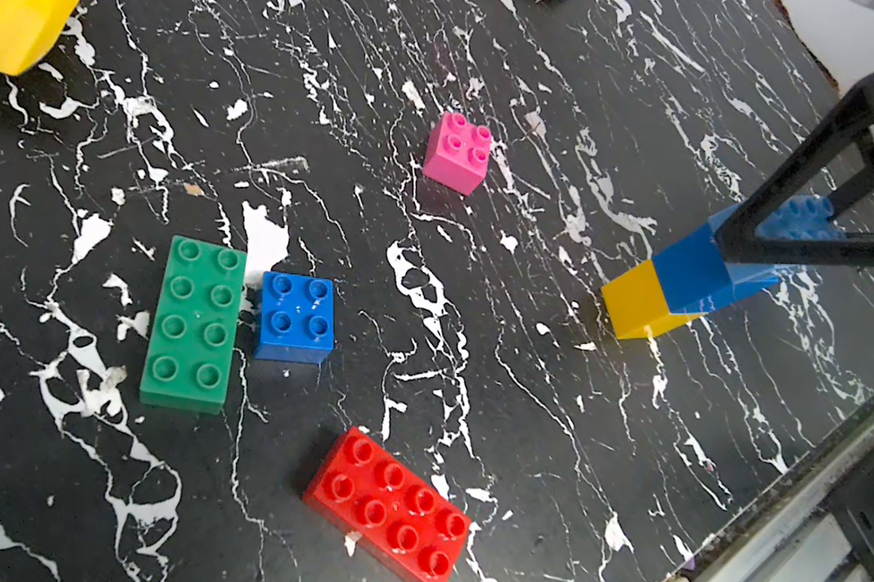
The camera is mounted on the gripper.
If I exchange the positions of the pink brick at x=457, y=150 and the green brick at x=194, y=323, which way does the pink brick at x=457, y=150 travel in this photo, left or right? Answer: Left.
Is the blue brick at x=295, y=315 less or more of a hazard to an arm working on the right side of the view than to one on the left? Answer: Less.
If the pink brick at x=457, y=150 and the green brick at x=194, y=323 swapped places, which one would move leftward in the picture, the pink brick at x=457, y=150 or the green brick at x=194, y=323? Answer: The pink brick.
If the blue brick at x=295, y=315 were pushed a little toward the left edge of the frame, would it get farther from the centre? Answer: Yes.
Turn the image upside down: which of the green brick at x=194, y=323 or the pink brick at x=457, y=150 would now appear lower? Answer: The pink brick.
